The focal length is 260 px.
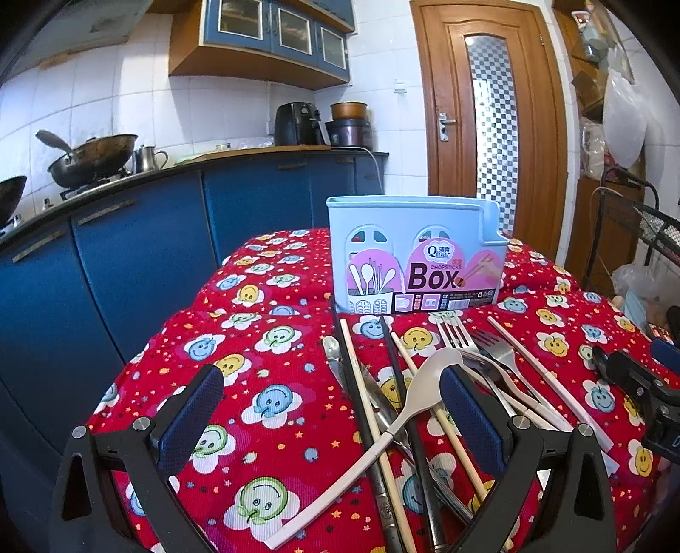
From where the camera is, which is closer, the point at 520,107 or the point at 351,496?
the point at 351,496

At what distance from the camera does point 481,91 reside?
3.217 ft

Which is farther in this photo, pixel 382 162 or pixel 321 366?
pixel 382 162

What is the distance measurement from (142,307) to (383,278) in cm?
61.4

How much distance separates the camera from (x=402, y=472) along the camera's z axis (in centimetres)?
11.5

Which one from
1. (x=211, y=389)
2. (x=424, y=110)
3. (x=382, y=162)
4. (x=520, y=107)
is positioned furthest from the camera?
(x=382, y=162)

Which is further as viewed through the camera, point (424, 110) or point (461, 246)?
point (424, 110)

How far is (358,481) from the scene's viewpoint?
0.369 ft

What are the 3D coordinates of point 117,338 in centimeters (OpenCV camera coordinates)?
(-54.3, 11.8, 48.4)

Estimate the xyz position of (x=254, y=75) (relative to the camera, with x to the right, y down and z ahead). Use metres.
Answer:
(-0.434, -1.179, 1.027)

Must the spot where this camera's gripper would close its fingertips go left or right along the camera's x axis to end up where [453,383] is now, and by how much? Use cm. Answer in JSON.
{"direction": "right", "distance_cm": 4.8}

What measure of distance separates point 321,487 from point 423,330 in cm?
15.6

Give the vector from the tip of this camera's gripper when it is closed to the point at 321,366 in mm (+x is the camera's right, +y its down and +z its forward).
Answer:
(-9, 22, 65)

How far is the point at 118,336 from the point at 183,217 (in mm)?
356

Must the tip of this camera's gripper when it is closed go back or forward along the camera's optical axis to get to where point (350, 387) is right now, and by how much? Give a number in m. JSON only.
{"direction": "forward", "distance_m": 0.038}

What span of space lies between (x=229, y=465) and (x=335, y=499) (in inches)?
2.56

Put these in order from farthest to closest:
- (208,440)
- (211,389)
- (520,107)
1. (520,107)
2. (208,440)
3. (211,389)

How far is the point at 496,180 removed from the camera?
3.912 feet

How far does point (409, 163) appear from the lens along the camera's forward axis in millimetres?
1436

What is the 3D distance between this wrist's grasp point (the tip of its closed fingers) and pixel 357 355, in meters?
0.077

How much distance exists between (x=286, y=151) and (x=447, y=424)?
0.926 metres

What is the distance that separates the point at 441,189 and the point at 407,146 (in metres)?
0.337

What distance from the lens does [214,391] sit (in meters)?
0.096

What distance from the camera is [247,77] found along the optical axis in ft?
3.354

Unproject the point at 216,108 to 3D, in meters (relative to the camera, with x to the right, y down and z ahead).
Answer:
(-0.585, -0.914, 0.979)

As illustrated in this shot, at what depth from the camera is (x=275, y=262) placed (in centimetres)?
39.1

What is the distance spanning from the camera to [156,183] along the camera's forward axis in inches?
19.58
